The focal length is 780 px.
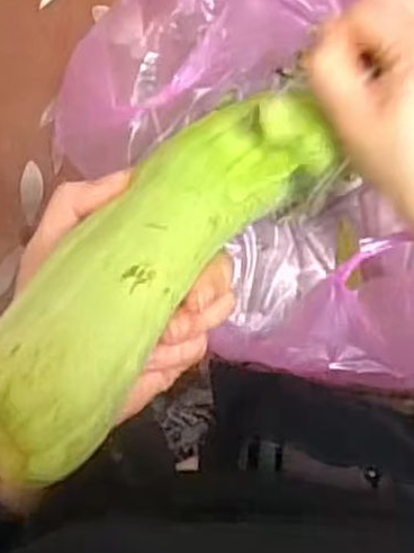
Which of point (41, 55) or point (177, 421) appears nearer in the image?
point (177, 421)

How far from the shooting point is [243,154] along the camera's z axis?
364mm

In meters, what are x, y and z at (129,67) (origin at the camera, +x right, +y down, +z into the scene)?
(-0.057, -0.156, 0.572)

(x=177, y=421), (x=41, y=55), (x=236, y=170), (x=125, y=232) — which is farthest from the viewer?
(x=41, y=55)

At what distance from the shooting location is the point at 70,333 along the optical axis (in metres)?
0.27

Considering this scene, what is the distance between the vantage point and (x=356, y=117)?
37.3 cm

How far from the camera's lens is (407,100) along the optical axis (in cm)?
36.1

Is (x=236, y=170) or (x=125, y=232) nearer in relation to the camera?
(x=125, y=232)

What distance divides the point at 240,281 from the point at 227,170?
0.23 meters

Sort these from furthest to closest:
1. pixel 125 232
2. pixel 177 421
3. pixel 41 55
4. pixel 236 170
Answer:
pixel 41 55
pixel 177 421
pixel 236 170
pixel 125 232

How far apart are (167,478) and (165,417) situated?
70mm

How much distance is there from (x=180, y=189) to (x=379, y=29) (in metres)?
0.13

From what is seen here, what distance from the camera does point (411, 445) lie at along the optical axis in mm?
367

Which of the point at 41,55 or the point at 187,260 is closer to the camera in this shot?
the point at 187,260

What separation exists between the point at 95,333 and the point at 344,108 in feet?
0.58

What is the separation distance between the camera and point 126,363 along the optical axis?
0.925 feet

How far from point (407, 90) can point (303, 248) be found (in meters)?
0.22

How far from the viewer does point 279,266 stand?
572mm

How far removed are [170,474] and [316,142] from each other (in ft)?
0.58

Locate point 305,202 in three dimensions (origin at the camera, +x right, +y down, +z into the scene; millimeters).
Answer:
(69, -54, 566)

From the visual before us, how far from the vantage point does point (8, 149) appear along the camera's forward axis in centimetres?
58.4

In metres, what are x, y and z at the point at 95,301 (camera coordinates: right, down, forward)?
(-0.041, 0.009, 0.283)

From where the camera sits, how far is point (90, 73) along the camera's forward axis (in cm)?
49.9
